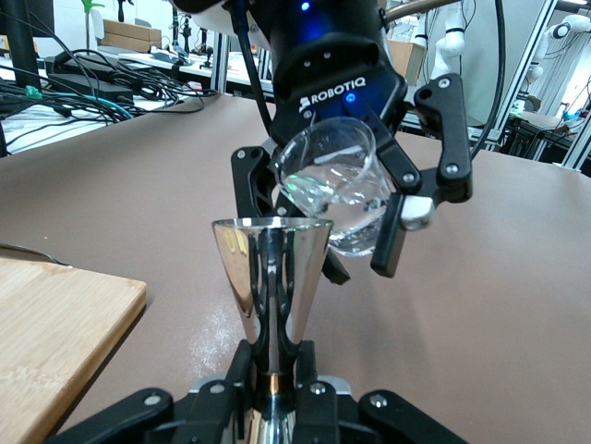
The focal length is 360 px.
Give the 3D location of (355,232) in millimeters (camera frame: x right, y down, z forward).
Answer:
(31, 4, 195)

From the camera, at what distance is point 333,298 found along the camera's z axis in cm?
32.6

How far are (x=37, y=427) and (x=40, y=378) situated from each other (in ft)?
0.086

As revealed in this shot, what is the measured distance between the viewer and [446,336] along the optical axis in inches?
12.08

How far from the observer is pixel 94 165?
498 mm

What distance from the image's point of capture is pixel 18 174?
0.429 metres

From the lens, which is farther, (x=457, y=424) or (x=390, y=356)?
(x=390, y=356)

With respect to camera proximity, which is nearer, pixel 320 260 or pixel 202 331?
pixel 320 260

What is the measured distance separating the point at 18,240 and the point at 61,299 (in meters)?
0.120

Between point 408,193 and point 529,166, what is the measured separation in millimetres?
1122

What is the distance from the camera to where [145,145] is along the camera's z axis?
61.1cm

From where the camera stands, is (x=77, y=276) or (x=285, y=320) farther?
(x=77, y=276)

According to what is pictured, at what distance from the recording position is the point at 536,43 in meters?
1.607

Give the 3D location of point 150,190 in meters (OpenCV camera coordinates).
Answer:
(-0.189, -0.046, 0.457)

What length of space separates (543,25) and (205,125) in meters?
1.642

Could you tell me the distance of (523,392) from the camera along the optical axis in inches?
10.45

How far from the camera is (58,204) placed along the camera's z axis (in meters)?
0.383

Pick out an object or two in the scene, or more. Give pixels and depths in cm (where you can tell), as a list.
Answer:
- tiny clear glass (337, 185)
- metal jigger (272, 268): 11.6 cm
